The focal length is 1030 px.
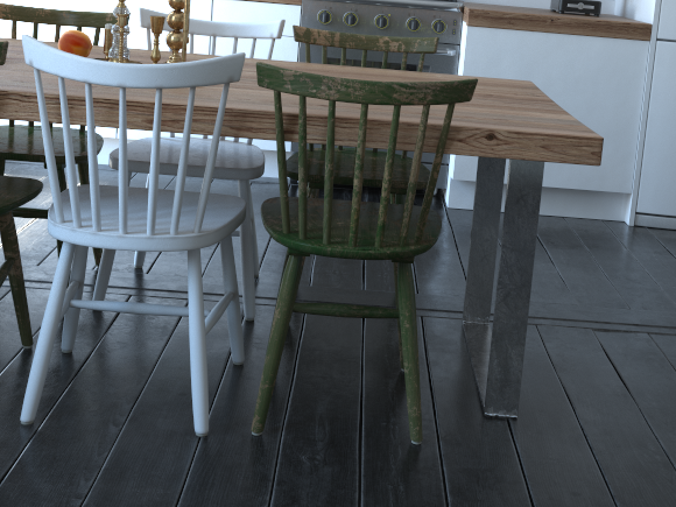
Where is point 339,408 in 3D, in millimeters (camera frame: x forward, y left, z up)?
(2511, -6, -361)

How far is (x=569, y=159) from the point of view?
2187mm

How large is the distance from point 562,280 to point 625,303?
285 millimetres

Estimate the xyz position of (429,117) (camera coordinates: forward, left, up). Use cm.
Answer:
(228, -20, 30)

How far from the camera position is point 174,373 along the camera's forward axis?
2.64 m

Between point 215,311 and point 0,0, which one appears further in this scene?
point 0,0

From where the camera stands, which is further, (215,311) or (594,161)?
(215,311)

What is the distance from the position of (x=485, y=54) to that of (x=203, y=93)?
2130 mm

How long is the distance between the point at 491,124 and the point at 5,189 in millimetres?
1161

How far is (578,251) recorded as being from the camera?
156 inches

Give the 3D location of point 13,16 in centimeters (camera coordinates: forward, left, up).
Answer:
(320, 101, 74)

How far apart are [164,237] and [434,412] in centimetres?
82

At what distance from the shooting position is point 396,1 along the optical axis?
4.34 metres

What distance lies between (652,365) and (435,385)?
0.67 metres

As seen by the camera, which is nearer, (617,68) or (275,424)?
(275,424)

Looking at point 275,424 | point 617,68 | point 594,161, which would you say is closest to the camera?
point 594,161

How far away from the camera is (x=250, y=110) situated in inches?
85.8

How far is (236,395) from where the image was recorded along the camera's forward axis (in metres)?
2.54

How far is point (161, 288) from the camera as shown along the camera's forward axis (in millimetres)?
3222

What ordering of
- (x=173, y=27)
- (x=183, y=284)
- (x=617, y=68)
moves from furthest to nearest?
(x=617, y=68) → (x=183, y=284) → (x=173, y=27)

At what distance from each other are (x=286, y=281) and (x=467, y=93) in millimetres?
585

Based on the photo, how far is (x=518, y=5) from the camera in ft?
15.9

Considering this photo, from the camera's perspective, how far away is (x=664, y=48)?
4.19 metres
